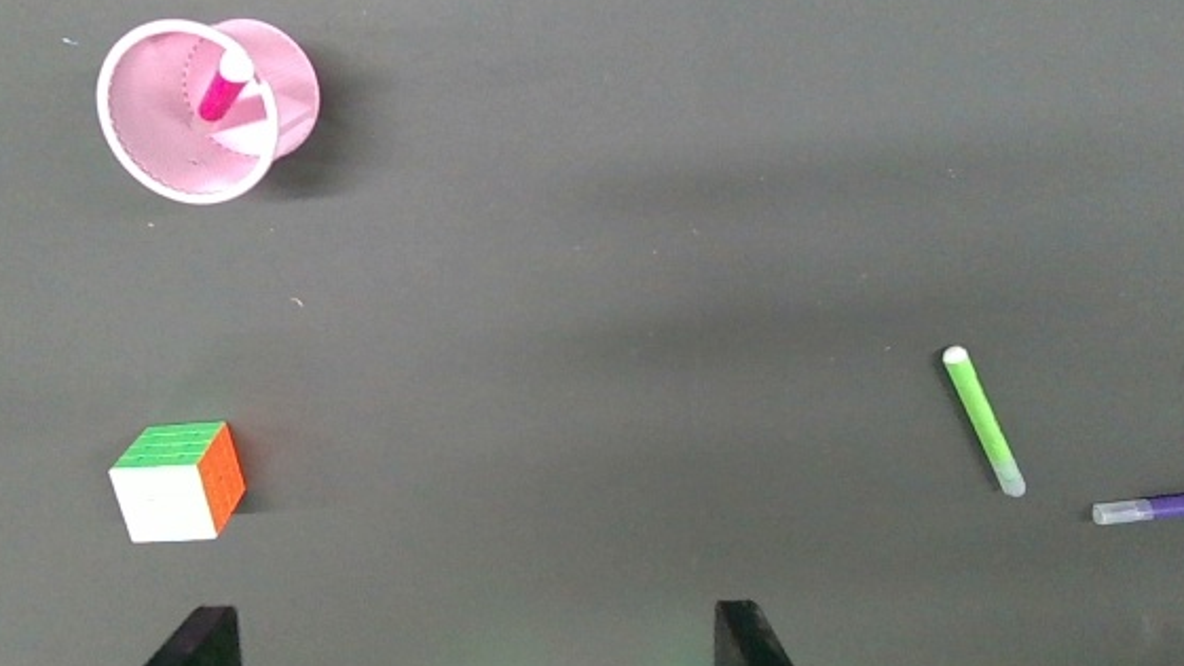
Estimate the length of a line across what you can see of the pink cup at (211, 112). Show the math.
True span ≈ 11.8 cm
Endpoints: (98, 112), (318, 112)
Span in the image = 318 - 98 = 220 px
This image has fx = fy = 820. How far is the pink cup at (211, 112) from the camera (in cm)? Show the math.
Distance = focal length · true span / span in the image = 820 · 11.8 / 220 = 44.0 cm
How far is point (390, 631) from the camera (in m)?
0.665
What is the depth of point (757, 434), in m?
0.583
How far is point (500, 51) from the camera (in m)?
0.482
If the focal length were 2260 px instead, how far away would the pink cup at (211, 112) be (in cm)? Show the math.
Distance = focal length · true span / span in the image = 2260 · 11.8 / 220 = 121.2 cm
